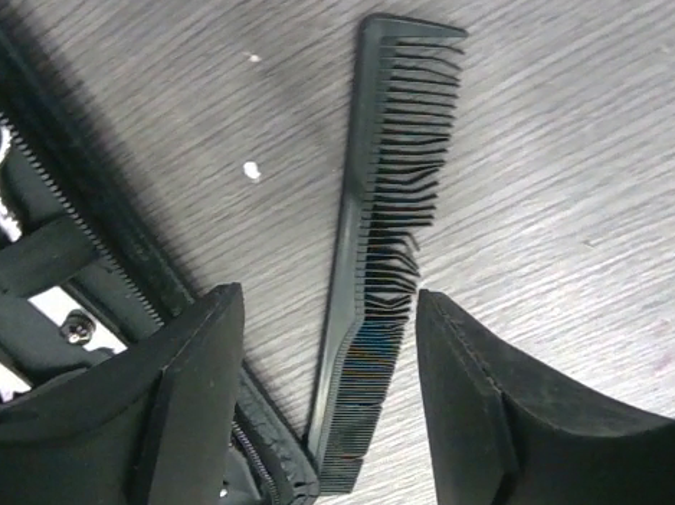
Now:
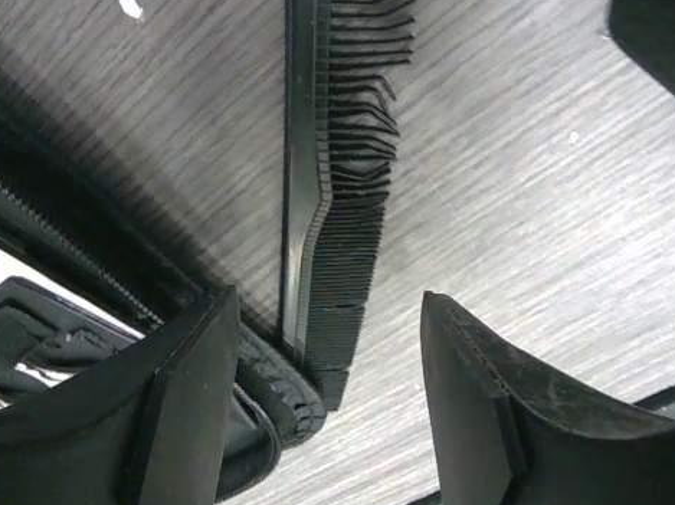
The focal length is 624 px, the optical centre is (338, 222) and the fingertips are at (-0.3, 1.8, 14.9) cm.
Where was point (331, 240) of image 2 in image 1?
[358, 354]
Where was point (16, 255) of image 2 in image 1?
[113, 331]
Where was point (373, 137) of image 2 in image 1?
[399, 276]
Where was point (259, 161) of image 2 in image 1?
[314, 291]
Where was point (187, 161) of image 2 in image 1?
[259, 282]
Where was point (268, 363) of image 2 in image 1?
[284, 444]
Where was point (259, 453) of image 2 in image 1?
out of view
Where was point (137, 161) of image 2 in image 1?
[220, 275]
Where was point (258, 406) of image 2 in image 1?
[265, 472]
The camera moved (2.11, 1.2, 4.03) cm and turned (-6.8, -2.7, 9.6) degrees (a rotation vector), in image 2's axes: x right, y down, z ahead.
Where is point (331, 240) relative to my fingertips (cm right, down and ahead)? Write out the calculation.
Same point in image 1: (358, 354)
Lens distortion: small
Without the rotation = (358, 354) rotated by (6.8, 2.7, -9.6) degrees = (402, 271)
Shift in x = 402 - 331 = 71 px
Pixels from centre = 402 - 338 = 64 px
Depth = (focal length × move right - pixels from centre × move ahead) / shift = (624 × 2.11 - 64 × 4.03) / 71 = (1316.64 - 257.92) / 71 = 1058.72 / 71 = 14.9 cm
Right of the camera = (x - centre x) × depth / focal length = (331 - 338) × 14.9 / 624 = -0.2 cm
Down from the camera = (y - centre y) × depth / focal length = (240 - 222) × 14.9 / 624 = 0.4 cm
From the fingertips = (right, down, depth) - fingertips = (-0.2, 0.4, 14.9) - (-0.3, 1.8, 14.9) = (0.1, -1.4, 0.0) cm
Would the fingertips close on that exact spot? maybe
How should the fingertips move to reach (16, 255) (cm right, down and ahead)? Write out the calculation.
Same point in image 1: (113, 331)
Lens distortion: small
Without the rotation = (113, 331) rotated by (6.8, 2.7, -9.6) degrees = (163, 287)
Shift in x = 163 - 16 = 147 px
Pixels from centre = 163 - 338 = -175 px
Depth = (focal length × move right - pixels from centre × move ahead) / shift = (624 × 2.11 - (-175) × 4.03) / 147 = (1316.64 - (-705.25)) / 147 = 2021.89 / 147 = 13.8 cm
Right of the camera = (x - centre x) × depth / focal length = (16 - 338) × 13.8 / 624 = -7.1 cm
Down from the camera = (y - centre y) × depth / focal length = (255 - 222) × 13.8 / 624 = 0.7 cm
From the fingertips = (right, down, depth) - fingertips = (-7.1, 0.7, 13.8) - (-0.3, 1.8, 14.9) = (-6.8, -1.1, -1.1) cm
Would the fingertips close on that exact spot? no
